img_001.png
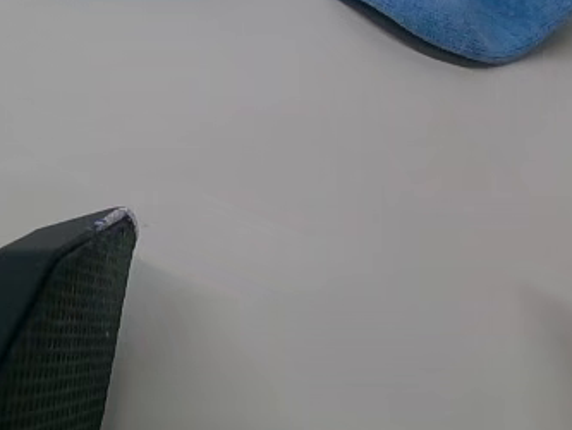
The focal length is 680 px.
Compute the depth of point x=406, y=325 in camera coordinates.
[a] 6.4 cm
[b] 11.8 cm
[b] 11.8 cm
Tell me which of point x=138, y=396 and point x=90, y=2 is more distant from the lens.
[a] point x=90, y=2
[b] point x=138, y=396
[a] point x=90, y=2
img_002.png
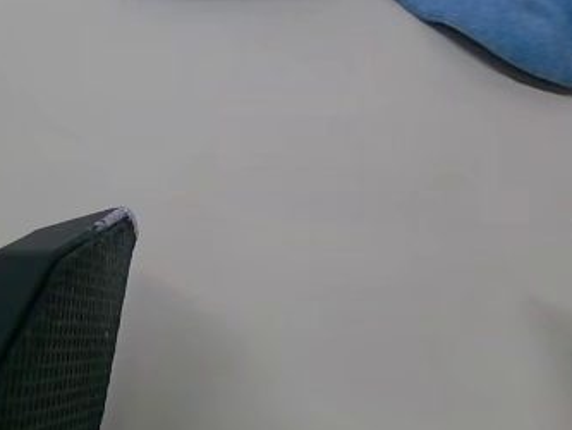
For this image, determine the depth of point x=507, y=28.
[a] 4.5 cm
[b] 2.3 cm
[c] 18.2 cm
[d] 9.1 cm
[c] 18.2 cm
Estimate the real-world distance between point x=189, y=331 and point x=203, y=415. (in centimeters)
1.5 cm
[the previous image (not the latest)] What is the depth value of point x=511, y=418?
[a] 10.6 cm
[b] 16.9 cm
[a] 10.6 cm
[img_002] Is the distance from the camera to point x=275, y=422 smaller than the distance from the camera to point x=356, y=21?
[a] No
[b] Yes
[b] Yes
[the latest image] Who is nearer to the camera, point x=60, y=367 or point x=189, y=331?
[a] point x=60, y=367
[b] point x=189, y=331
[a] point x=60, y=367
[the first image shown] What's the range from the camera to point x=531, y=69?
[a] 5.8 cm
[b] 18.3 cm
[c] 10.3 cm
[b] 18.3 cm
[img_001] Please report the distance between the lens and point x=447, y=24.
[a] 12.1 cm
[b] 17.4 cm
[b] 17.4 cm
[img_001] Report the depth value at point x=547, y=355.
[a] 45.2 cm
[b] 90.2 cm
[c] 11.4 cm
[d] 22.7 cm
[c] 11.4 cm
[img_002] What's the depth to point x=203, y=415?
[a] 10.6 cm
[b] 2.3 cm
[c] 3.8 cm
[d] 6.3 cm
[a] 10.6 cm
